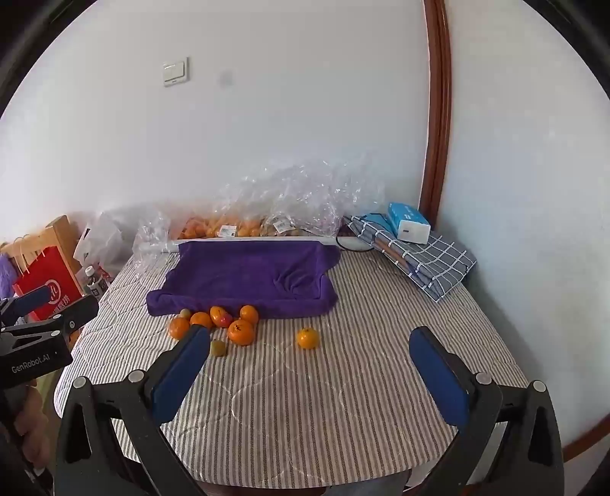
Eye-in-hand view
**Question:** How far from the camera would you say the spot at pixel (299, 316) is in centimeters?
**Answer:** Approximately 40.4 cm.

**Question:** Which of the spot at pixel (339, 196) and the spot at pixel (323, 422) is at the front, depth-wise?
**Answer:** The spot at pixel (323, 422).

**Question:** From the camera's viewpoint, is the spot at pixel (471, 168) closer in than the spot at pixel (501, 213)? Return a boolean.
**Answer:** False

**Question:** Camera distance of the spot at pixel (114, 303) in centimeters?
**Answer:** Approximately 40.6 cm.

**Question:** Measure how far the spot at pixel (323, 422) and the spot at pixel (501, 213) are from each other. (Unit: centimeters)
**Answer:** Approximately 57.5 cm.

**Question:** From the camera, how far is the spot at pixel (414, 280) in centimeters?
**Answer:** Approximately 46.9 cm.

